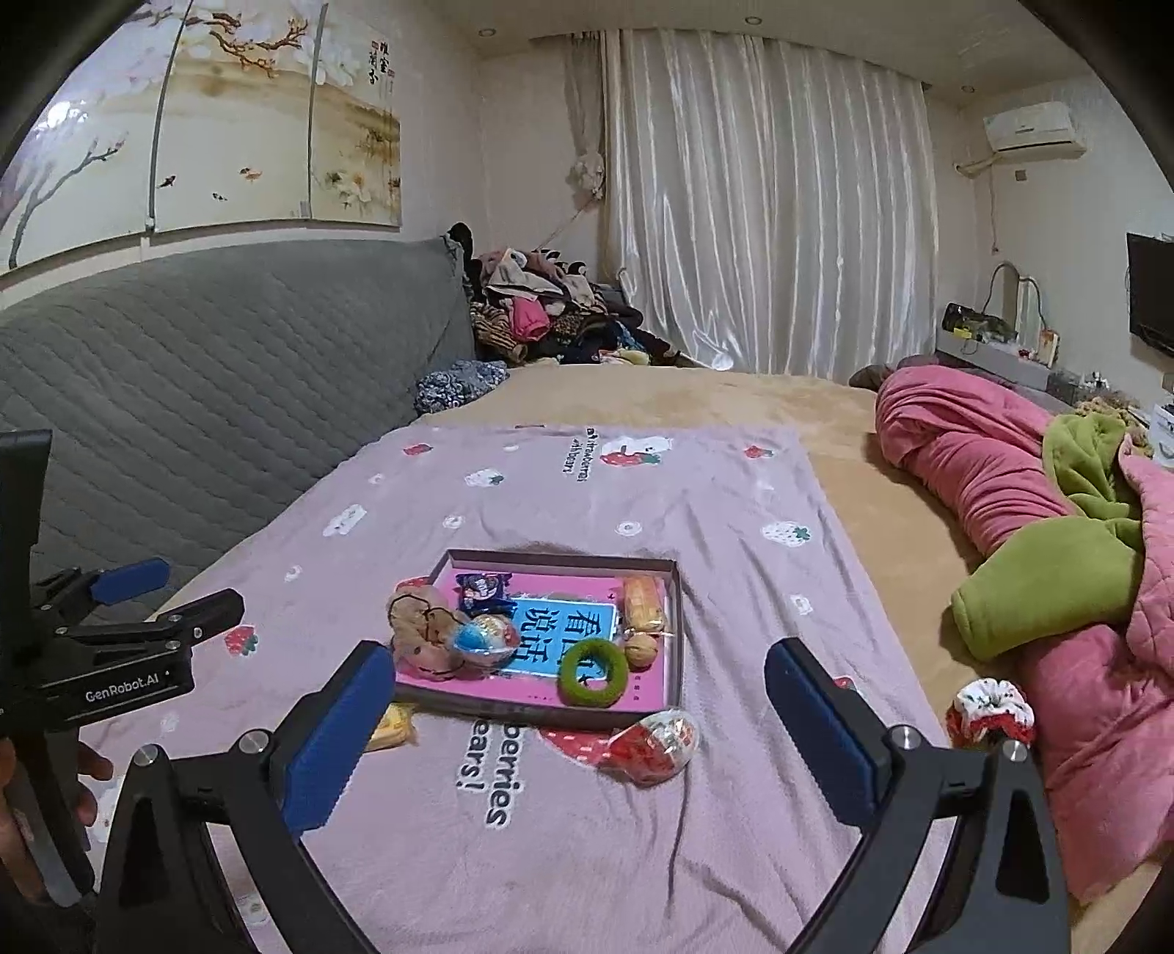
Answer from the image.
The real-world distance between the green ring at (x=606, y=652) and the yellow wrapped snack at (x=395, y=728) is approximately 9 in.
